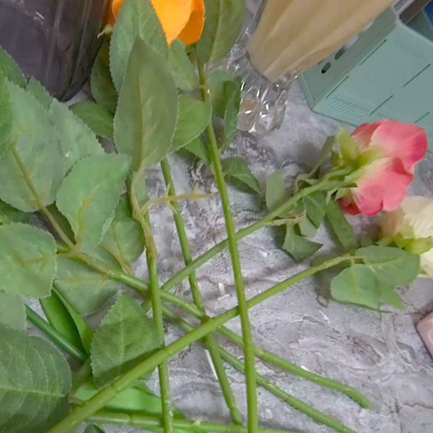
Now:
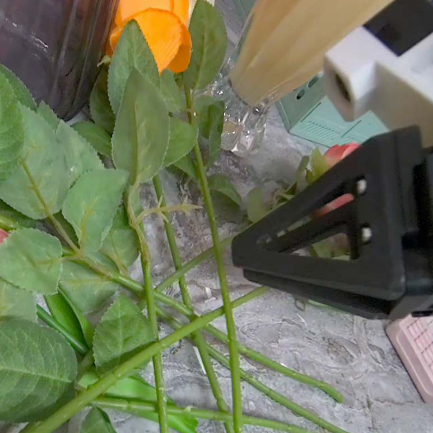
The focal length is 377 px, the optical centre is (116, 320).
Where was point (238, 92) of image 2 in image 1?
[256, 66]
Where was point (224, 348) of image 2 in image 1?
[238, 351]
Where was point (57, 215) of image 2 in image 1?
[50, 207]
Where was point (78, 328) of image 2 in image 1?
[75, 333]
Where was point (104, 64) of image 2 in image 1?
[105, 34]
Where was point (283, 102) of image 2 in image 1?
[306, 76]
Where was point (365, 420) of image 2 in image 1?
[393, 426]
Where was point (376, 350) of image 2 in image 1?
[406, 348]
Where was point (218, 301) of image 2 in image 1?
[233, 298]
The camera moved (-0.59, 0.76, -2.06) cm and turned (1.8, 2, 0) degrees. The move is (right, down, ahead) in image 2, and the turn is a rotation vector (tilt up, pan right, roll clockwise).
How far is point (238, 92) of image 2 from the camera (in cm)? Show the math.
Same point in image 1: (256, 66)
Lens distortion: small, but non-square pixels can throw off triangulation
Estimated depth ≈ 32.6 cm
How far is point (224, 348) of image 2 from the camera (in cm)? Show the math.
Same point in image 1: (238, 351)
Lens distortion: small
Without the rotation = (238, 351) rotated by (-1.8, -2, 0) degrees = (224, 363)
Parallax in y = 363 − 348 = 15 px
Pixels from centre = 363 − 320 = 43 px
Depth = (focal length × move down − pixels from centre × move ahead) / parallax = (377 × 0.76 − 43 × (-2.06)) / 15 = (286.52 − (-88.58)) / 15 = 375.1 / 15 = 25.0 cm
